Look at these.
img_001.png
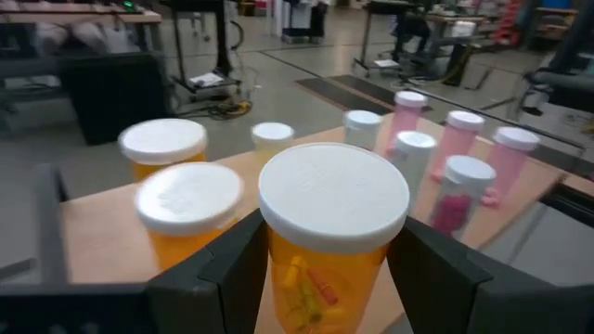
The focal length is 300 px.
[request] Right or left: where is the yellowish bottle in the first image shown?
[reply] left
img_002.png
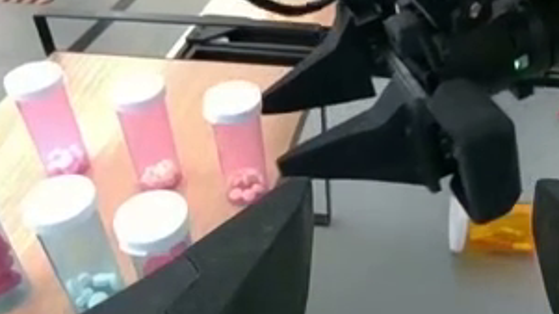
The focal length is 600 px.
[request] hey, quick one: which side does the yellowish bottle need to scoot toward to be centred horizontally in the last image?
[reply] left
